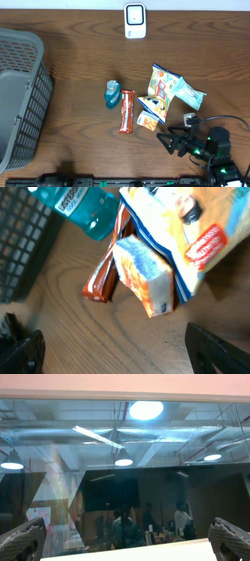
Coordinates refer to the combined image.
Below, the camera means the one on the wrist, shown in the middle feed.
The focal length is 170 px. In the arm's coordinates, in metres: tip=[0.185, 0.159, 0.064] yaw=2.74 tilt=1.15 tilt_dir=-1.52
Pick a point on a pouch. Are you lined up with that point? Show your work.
Pouch: at (145, 281)
Spot straight below the gripper: (173, 354)
Gap right in the image ≈ 0.012 m, after correcting for the viewing angle (in raw pixels, the point is left of the landing spot)
Gap up in the image ≈ 0.044 m
Image right, in the arm's axes = (cos(yaw), sin(yaw)) = (cos(2.74), sin(2.74)) = (-0.920, 0.391)
Image up, in the arm's axes = (-sin(yaw), cos(yaw)) = (-0.391, -0.920)
Move = gap right × image right + gap up × image up = 0.012 × (-0.920, 0.391) + 0.044 × (-0.391, -0.920) = (-0.028, -0.036) m
Target = tip + move = (0.185, 0.159) + (-0.028, -0.036) = (0.157, 0.123) m
Length of the move = √((-0.028)² + (-0.036)²) = 0.046 m
Lined up (within 0.02 m)? 0.046 ≥ 0.02, so no
